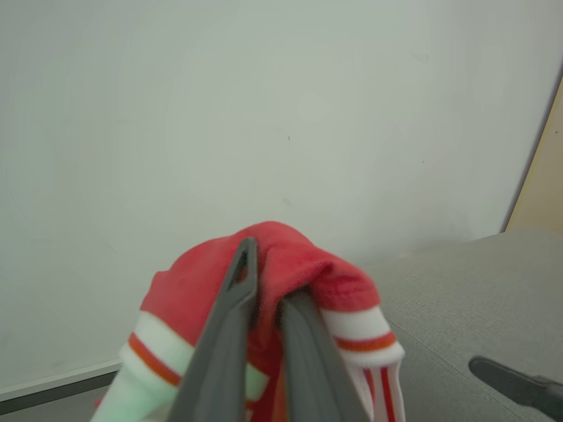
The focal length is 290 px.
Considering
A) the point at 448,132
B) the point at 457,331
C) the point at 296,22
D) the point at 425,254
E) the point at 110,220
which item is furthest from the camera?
the point at 448,132

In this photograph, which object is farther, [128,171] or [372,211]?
[372,211]

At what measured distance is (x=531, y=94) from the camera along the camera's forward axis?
1.26 metres

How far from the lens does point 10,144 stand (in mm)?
417

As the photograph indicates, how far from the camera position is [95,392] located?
0.60 meters

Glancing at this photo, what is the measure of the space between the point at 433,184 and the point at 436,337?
744 mm

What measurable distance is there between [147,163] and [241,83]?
252mm

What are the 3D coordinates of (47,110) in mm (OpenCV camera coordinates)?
(-380, -166, 433)

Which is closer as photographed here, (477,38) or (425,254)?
(425,254)

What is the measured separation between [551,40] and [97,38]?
165.4 cm

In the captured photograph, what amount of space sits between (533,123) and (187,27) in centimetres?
157.0

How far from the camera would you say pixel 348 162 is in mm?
827

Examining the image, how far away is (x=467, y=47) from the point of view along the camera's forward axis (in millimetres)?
936

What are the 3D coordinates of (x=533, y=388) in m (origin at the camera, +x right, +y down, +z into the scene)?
(0.119, 0.084, 0.134)

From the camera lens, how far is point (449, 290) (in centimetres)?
57.1

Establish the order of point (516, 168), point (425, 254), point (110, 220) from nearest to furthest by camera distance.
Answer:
point (110, 220) < point (425, 254) < point (516, 168)

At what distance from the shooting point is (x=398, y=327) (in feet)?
1.65

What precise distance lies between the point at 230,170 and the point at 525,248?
31.87 inches

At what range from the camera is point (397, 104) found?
0.85 m

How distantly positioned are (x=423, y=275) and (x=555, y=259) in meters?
0.41

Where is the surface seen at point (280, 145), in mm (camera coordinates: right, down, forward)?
(-4, -156, 690)

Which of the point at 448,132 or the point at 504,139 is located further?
the point at 504,139

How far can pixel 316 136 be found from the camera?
74.0 cm
